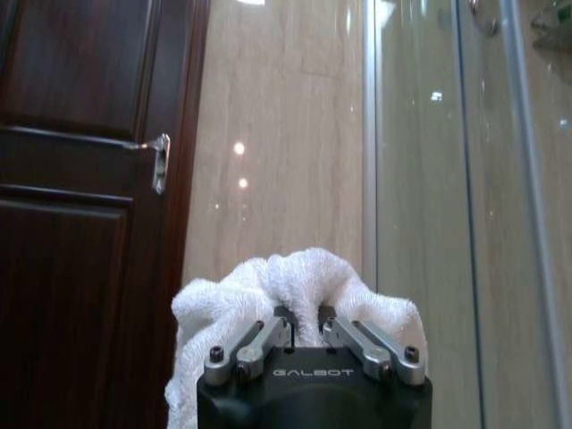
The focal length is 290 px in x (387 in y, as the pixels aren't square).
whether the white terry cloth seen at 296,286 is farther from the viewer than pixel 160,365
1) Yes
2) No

2)

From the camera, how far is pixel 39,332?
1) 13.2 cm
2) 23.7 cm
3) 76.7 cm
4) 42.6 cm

3)

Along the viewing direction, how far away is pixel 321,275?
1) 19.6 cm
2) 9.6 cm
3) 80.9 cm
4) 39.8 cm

1)

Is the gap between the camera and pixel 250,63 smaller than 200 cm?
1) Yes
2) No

1)

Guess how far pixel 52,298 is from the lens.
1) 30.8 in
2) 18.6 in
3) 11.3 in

1)

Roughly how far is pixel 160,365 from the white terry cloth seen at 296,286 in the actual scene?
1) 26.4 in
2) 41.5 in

1)

